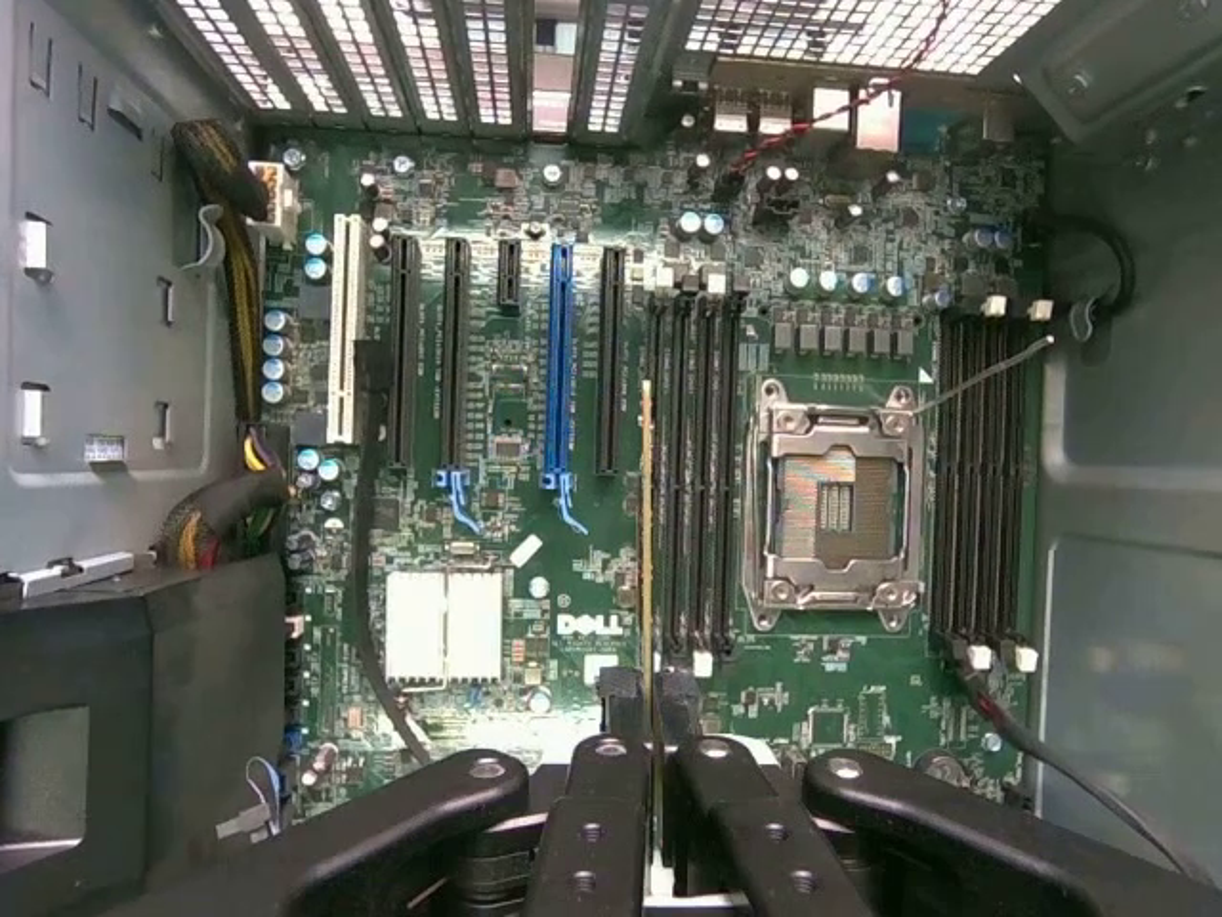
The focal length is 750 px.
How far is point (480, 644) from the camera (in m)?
0.293
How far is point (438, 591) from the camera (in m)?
0.292
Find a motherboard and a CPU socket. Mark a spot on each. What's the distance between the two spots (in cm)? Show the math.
Motherboard: at (669, 453), depth: about 30.4 cm
CPU socket: at (833, 472), depth: about 31.0 cm
Offset in the image plane: about 6.9 cm
Depth offset = 31.0 - 30.4 = 0.6 cm
Total distance = sqrt(offset in the image plane^2 + depth offset^2) = sqrt(6.9^2 + 0.6^2) = 6.9 cm
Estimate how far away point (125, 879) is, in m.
0.173
